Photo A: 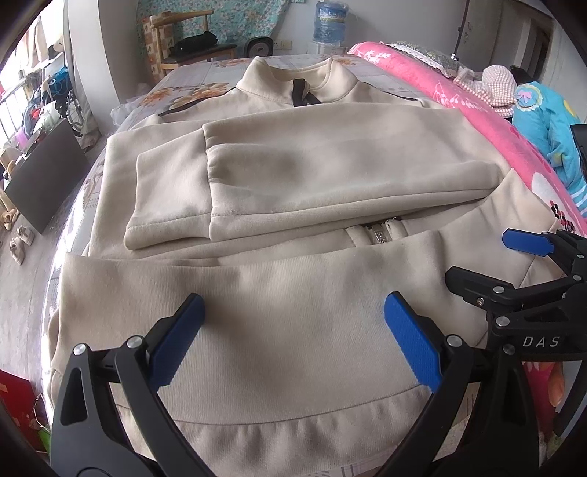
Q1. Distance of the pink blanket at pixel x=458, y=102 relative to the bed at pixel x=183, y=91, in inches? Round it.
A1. 22 inches

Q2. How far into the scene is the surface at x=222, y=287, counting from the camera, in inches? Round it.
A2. 5 inches

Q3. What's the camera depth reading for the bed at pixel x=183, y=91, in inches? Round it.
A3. 12 inches

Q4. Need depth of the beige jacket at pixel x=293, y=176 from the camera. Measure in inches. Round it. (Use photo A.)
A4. 7 inches

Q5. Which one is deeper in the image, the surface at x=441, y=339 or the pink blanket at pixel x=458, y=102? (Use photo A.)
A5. The pink blanket at pixel x=458, y=102

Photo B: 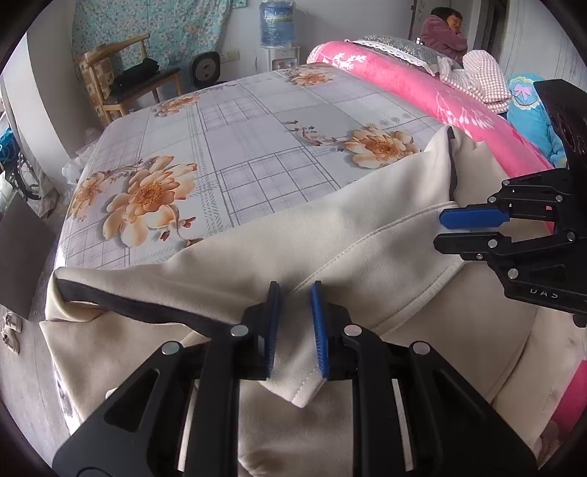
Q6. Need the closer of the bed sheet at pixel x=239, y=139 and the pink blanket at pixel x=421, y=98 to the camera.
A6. The bed sheet

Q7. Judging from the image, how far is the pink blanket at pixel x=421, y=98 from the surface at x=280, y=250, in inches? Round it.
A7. 17 inches

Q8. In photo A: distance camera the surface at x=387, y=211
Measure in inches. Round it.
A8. 6 inches

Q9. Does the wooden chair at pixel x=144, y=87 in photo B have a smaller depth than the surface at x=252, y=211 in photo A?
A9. Nope

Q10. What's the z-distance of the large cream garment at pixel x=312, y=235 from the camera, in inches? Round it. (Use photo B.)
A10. 5 inches

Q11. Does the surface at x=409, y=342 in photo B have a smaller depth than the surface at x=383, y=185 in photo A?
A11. Yep

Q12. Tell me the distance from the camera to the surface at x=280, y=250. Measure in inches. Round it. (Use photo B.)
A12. 5 inches

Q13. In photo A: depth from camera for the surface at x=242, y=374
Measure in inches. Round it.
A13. 4 inches

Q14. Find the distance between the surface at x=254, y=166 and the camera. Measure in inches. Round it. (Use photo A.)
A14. 7 inches

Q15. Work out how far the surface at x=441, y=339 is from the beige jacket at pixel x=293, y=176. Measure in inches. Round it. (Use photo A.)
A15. 6 inches

